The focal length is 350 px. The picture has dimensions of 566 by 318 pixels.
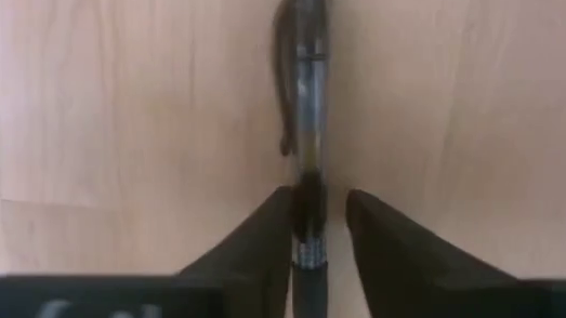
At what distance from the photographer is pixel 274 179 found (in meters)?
0.085

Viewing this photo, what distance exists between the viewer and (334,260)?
89mm

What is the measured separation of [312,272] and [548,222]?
0.059 meters

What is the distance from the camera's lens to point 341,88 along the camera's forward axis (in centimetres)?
7.9

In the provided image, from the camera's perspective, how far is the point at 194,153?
0.280ft

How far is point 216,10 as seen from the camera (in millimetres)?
74

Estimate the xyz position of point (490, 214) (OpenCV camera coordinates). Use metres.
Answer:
(0.051, 0.014, 0.085)

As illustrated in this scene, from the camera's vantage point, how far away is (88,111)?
0.289ft

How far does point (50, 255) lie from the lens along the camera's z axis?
10.3 centimetres

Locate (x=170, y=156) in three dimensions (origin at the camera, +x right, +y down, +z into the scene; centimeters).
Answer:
(-2.8, -0.1, 8.7)

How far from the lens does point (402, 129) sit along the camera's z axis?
0.081m

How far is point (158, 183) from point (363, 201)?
0.052 m

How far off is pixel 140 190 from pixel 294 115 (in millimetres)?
46

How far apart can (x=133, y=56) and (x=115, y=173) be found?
3.1 centimetres

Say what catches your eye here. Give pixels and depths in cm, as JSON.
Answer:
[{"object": "black pen", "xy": [310, 87], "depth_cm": 7.6}]
